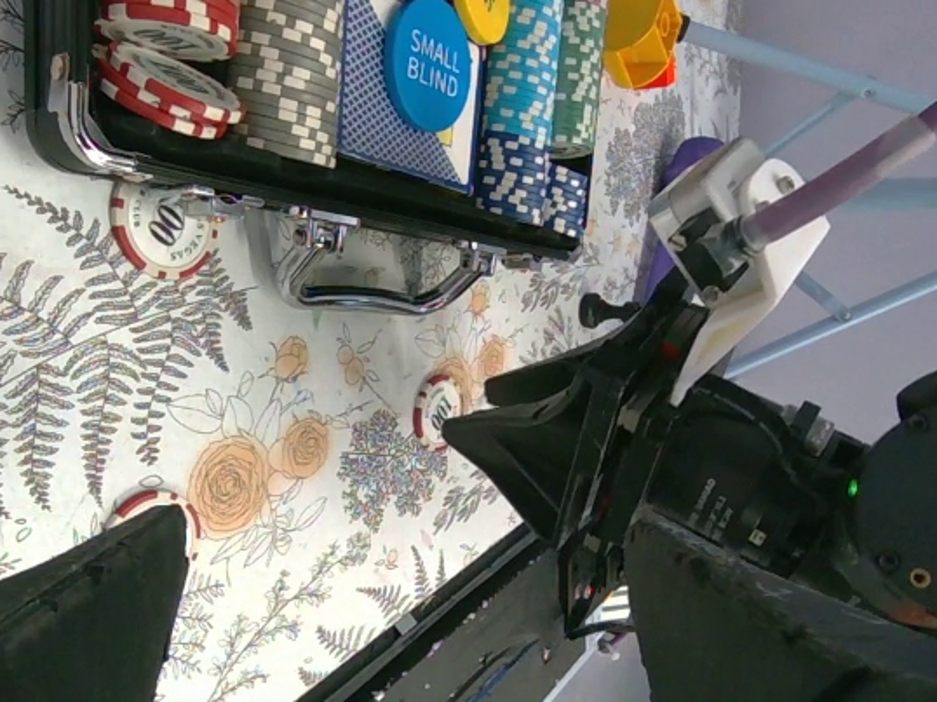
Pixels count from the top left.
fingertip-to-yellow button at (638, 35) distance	414 millimeters.
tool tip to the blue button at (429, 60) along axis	220 millimeters.
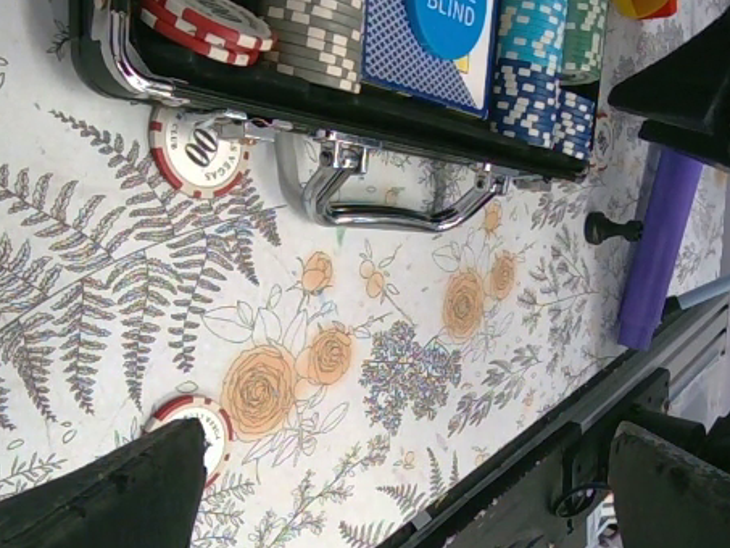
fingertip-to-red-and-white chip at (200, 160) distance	150 millimeters.
